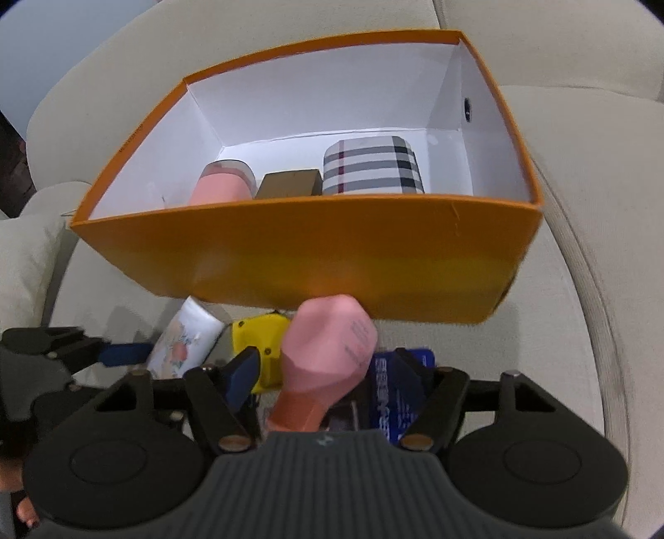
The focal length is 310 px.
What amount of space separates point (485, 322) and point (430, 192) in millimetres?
120

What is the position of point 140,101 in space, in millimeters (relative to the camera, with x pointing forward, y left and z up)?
(411, 335, 315)

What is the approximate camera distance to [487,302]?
0.158 metres

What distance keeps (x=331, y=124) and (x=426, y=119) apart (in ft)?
0.336

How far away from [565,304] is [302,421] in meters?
0.202

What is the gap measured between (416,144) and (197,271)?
233mm

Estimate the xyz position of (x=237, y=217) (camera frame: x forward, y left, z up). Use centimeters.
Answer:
(12.8, 3.9, 2.6)

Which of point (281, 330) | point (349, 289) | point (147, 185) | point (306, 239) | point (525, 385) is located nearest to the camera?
point (525, 385)

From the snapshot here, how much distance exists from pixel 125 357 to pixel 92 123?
53.9cm

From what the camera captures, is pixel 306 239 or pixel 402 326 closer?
pixel 306 239

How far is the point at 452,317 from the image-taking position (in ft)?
0.602

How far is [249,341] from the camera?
0.200 m

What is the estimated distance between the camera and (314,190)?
0.197 meters

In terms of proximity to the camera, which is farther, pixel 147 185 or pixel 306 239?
pixel 147 185

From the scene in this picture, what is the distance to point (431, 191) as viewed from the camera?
0.248 metres

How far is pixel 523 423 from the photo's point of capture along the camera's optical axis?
0.182 feet

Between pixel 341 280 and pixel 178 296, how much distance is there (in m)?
0.169

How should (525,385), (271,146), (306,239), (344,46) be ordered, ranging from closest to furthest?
(525,385) < (306,239) < (344,46) < (271,146)

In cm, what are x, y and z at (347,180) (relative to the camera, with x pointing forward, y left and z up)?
(17.9, -1.2, 5.9)

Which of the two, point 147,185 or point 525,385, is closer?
point 525,385

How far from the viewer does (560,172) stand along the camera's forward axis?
0.238m

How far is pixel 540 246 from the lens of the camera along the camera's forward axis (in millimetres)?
210

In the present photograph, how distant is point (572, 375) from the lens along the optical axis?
0.519 feet
